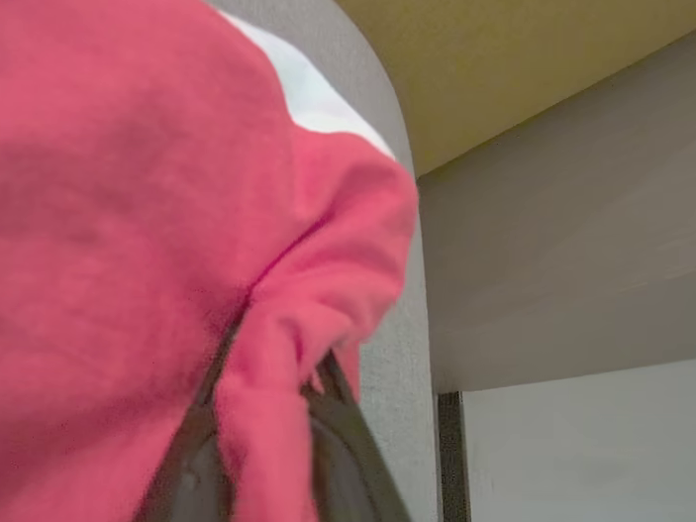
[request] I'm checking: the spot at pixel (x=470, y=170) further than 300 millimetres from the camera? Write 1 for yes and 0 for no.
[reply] 1
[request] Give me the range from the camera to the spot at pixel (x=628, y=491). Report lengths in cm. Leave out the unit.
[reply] 59.0
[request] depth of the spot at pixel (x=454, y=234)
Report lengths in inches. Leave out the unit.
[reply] 22.3
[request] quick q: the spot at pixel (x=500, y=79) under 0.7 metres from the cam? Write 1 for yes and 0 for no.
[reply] 1
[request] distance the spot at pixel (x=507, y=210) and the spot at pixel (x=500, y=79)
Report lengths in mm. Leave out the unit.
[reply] 130
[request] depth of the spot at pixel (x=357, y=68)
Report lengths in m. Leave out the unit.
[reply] 0.334
